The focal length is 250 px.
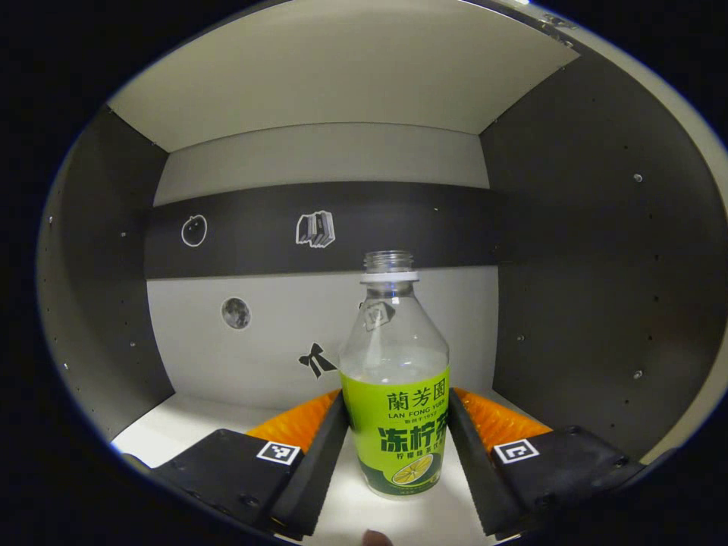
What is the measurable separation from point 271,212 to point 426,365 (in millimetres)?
252

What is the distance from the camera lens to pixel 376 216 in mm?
276

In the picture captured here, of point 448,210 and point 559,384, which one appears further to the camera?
point 448,210

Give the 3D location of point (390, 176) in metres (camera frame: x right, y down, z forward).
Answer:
(0.030, -0.137, 0.280)

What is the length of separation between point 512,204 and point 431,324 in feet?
0.751

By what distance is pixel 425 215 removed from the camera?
0.919ft

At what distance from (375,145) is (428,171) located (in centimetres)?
8.1

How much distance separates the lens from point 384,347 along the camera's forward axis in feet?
0.353

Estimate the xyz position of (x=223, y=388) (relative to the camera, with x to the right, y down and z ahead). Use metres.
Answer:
(-0.203, 0.178, 0.261)

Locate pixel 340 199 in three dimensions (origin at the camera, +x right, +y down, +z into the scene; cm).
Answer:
(-2.9, -9.9, 27.4)

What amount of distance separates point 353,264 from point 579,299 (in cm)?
23.7

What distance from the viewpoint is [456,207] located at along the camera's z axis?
0.284 m

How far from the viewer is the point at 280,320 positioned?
267mm

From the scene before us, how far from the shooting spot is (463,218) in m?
0.284

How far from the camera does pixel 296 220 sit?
0.270 meters

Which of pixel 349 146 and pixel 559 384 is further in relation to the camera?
pixel 349 146

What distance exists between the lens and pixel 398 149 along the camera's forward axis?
11.10 inches

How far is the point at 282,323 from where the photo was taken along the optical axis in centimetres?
26.8

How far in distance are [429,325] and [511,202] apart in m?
0.234

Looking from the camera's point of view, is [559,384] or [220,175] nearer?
[559,384]

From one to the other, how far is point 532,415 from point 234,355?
1.226ft
